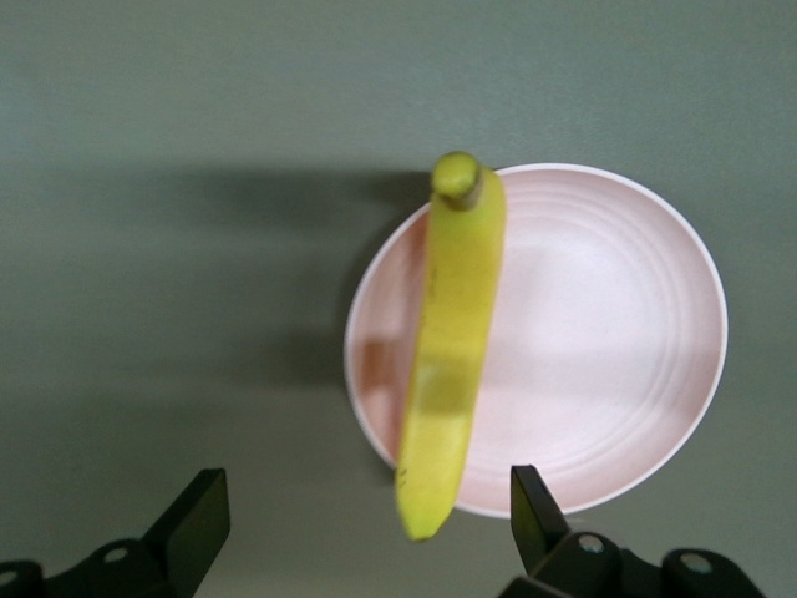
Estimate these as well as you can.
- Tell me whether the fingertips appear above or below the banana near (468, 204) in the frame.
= below
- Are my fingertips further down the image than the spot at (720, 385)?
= yes
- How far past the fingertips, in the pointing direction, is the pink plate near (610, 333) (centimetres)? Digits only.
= 10.3
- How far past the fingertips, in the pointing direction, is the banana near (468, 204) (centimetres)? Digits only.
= 2.3
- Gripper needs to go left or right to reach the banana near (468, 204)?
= right
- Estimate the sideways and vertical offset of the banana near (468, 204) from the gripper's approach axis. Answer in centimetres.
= right by 3.6 / up by 9.3
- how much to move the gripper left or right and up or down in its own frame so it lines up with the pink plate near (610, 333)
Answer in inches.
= right by 5.0 / up by 1.2
